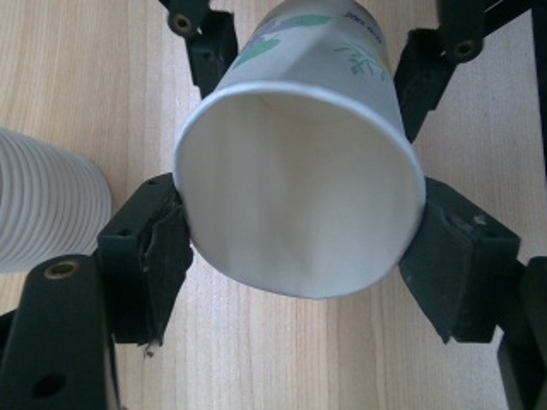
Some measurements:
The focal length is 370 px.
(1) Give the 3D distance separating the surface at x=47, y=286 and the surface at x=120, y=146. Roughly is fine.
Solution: Approx. 7 inches.
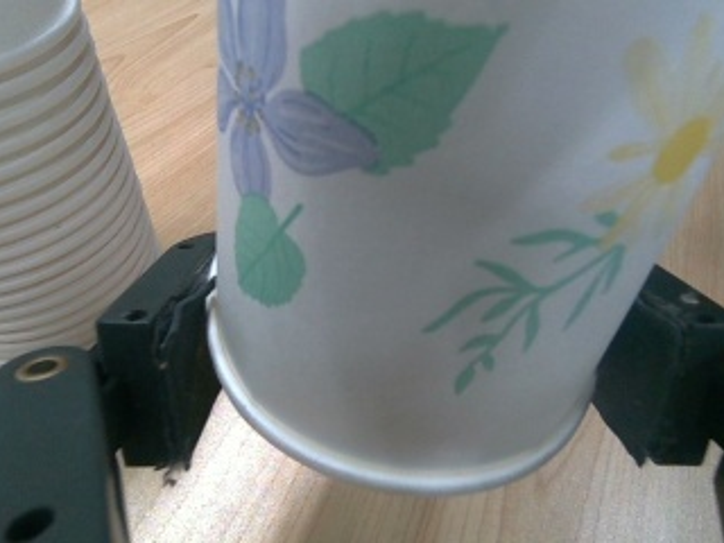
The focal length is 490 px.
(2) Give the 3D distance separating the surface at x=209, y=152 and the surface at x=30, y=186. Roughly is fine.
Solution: Approx. 5 inches.
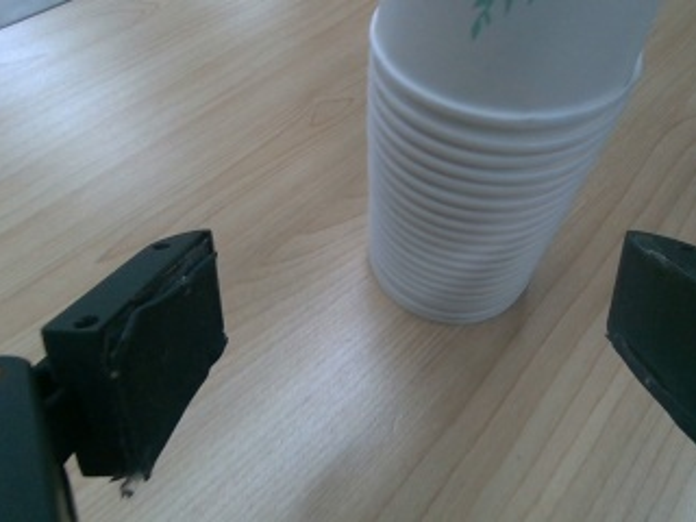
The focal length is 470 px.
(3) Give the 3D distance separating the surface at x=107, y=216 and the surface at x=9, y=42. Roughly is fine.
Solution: Approx. 7 inches.
